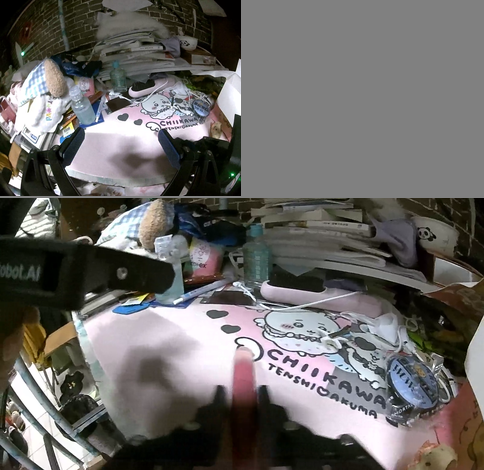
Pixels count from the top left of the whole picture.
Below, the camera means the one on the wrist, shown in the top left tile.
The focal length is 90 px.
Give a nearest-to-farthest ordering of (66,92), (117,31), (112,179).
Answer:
(112,179)
(66,92)
(117,31)

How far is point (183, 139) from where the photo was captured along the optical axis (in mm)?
167

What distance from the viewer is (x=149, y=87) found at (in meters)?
0.281

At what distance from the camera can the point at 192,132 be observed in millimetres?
172

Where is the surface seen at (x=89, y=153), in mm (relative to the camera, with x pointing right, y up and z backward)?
(-69, -112, -175)

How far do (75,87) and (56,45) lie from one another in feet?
2.264

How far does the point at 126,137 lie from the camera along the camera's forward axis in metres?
0.198

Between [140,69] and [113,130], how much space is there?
214mm

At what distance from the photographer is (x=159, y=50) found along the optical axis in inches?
11.91

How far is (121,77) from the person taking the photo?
0.295 meters

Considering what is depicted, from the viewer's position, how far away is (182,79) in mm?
326

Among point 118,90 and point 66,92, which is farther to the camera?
point 118,90

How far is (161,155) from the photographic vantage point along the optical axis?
0.504 ft

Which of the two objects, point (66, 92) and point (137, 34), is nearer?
point (66, 92)

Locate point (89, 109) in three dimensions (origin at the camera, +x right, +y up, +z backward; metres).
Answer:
(-0.073, -0.017, -0.208)

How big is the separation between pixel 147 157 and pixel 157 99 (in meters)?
0.183

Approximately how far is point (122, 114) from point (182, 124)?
0.163 meters
